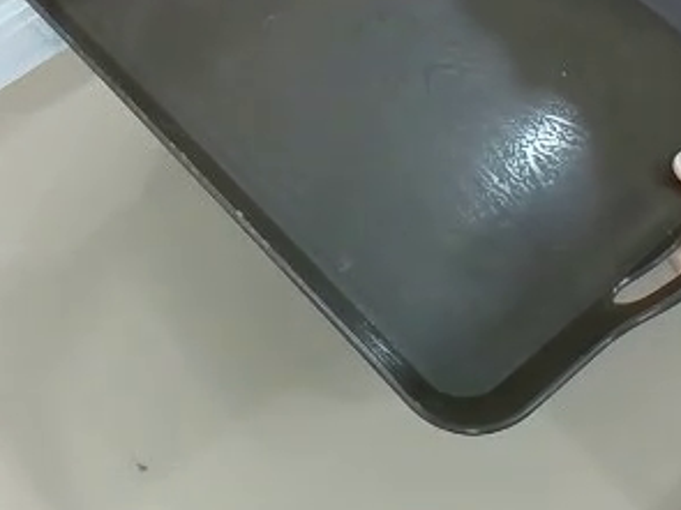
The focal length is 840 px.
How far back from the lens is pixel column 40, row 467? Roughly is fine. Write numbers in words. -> Fifty-six centimetres.
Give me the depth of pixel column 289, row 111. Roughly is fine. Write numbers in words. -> Forty-two centimetres.
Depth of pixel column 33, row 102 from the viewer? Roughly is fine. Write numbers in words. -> Seventy centimetres.
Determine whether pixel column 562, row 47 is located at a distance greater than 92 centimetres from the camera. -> No.
